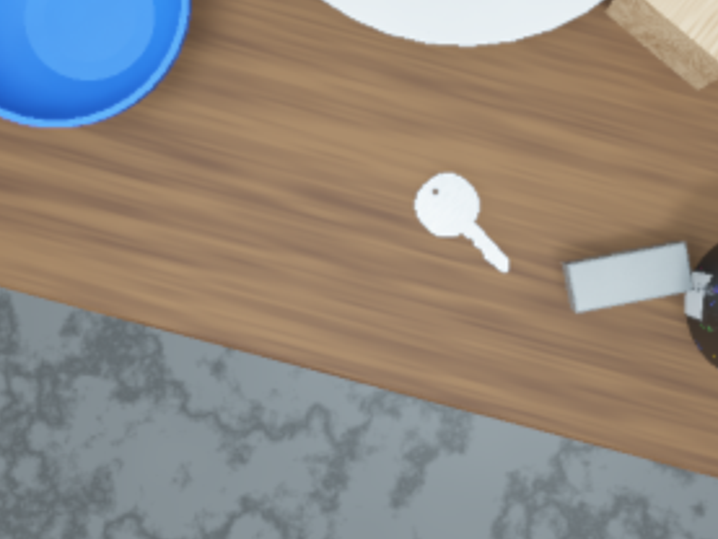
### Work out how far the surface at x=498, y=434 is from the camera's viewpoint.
Measured from the camera, the surface at x=498, y=434 is 1.358 m away.

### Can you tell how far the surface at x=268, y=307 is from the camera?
In camera coordinates, the surface at x=268, y=307 has a depth of 0.469 m.

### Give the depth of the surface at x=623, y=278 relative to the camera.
The distance from the camera to the surface at x=623, y=278 is 0.428 m.

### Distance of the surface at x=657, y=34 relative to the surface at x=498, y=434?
The segment joining the surface at x=498, y=434 and the surface at x=657, y=34 has a length of 0.996 m.

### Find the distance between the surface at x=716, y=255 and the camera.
By my estimate, the surface at x=716, y=255 is 0.424 m from the camera.

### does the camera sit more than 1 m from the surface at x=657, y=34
no

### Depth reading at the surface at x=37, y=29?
Along the camera's viewing axis, the surface at x=37, y=29 is 0.469 m out.

